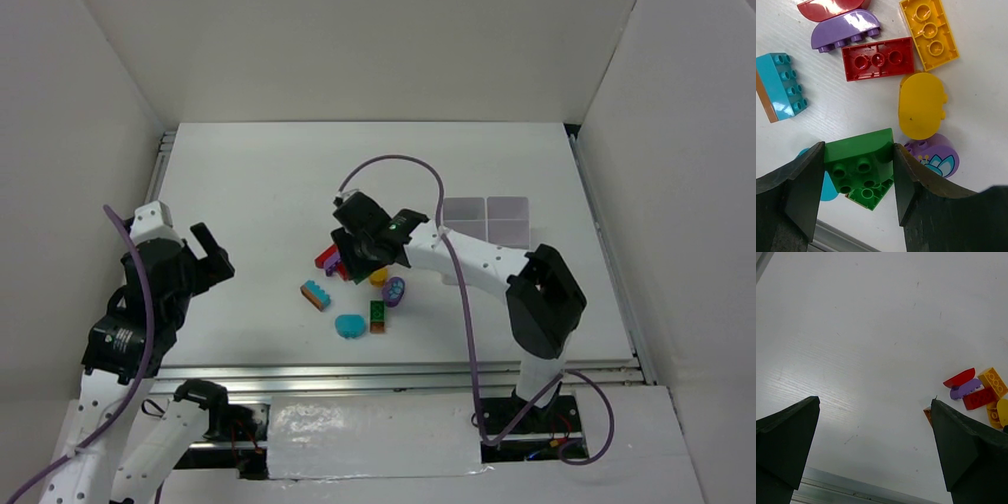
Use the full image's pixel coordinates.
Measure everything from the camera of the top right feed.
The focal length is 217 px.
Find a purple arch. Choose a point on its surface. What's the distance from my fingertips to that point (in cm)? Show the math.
Where the fingertips would meet: pixel (858, 148), depth ≈ 14.9 cm
Purple arch: pixel (846, 30), depth ≈ 18.3 cm
Ahead = object depth - fingertip depth = 18.3 - 14.9 = 3.4 cm
Right of the fingertips ≈ -1.2 cm
Down from the fingertips ≈ -9.5 cm
Distance = √(ahead² + right² + down²) = √(3.4² + (-1.2)² + (-9.5)²) = 10.2 cm
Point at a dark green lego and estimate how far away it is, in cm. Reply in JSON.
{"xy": [861, 161], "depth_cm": 13.0}
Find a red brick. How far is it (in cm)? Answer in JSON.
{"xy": [878, 58], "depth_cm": 20.0}
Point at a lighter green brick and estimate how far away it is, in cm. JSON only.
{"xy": [873, 196], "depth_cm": 23.4}
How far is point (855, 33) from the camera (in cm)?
18.3
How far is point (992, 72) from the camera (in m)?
0.210
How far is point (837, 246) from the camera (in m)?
0.307
